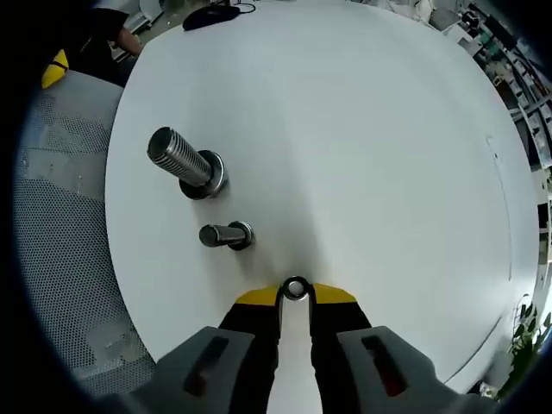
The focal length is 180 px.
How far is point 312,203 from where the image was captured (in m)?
0.135

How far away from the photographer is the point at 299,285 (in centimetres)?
12.2

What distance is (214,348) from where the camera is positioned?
4.4 cm

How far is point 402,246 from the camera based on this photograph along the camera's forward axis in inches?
5.16

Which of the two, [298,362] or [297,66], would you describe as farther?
[297,66]

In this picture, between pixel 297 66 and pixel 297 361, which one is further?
pixel 297 66

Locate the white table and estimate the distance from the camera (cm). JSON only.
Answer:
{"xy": [362, 138], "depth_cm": 14.4}

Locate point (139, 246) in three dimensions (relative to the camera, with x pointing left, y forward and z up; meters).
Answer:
(0.137, 0.125, -0.037)

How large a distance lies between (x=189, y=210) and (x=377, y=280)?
163 mm

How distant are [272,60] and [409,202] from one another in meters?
0.205

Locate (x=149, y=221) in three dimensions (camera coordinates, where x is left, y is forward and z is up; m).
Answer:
(0.123, 0.129, -0.013)

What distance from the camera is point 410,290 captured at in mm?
125

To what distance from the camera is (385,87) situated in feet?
0.513

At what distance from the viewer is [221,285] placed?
0.124m

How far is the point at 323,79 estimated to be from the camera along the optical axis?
6.06 inches

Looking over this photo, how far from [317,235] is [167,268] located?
0.128 m

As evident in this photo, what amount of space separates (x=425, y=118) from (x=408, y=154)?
7.5cm
